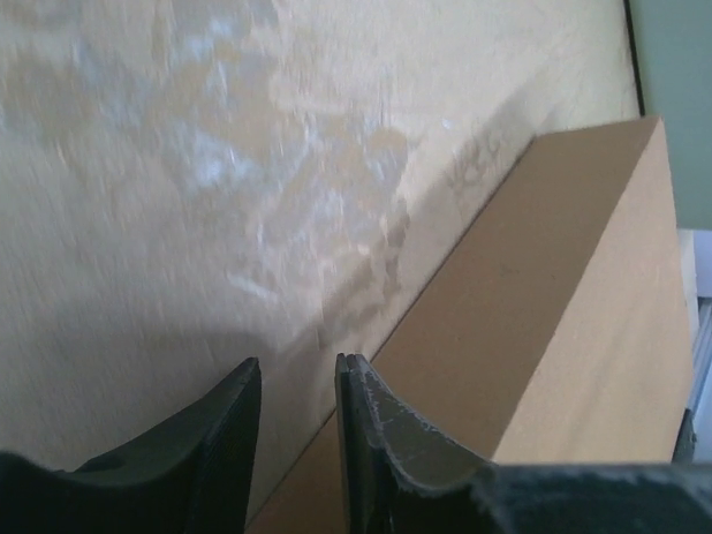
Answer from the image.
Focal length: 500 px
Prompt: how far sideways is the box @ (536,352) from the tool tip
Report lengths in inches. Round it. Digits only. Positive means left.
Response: -3

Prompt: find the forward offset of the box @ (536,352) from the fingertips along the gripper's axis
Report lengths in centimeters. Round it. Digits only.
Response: 1

